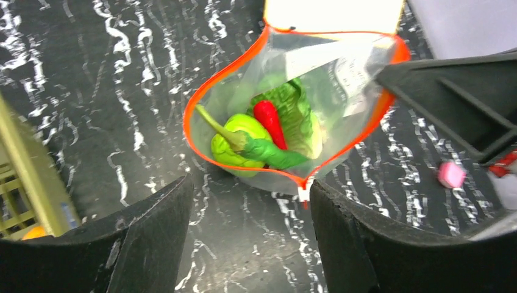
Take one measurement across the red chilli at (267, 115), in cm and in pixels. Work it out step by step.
True size ≈ 5.4 cm
Edge pixels: (257, 102), (284, 137)
Apparent size = √((284 − 257)² + (137 − 102)²) = 44 px
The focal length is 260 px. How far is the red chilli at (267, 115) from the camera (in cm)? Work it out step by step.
Depth = focal length × true size ÷ apparent size = 260 × 5.4 ÷ 44 = 31.9 cm
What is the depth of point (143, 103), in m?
0.407
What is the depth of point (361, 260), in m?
0.073
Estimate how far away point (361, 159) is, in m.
0.510
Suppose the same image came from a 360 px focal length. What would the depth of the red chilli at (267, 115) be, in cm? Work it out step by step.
Depth = focal length × true size ÷ apparent size = 360 × 5.4 ÷ 44 = 44.2 cm
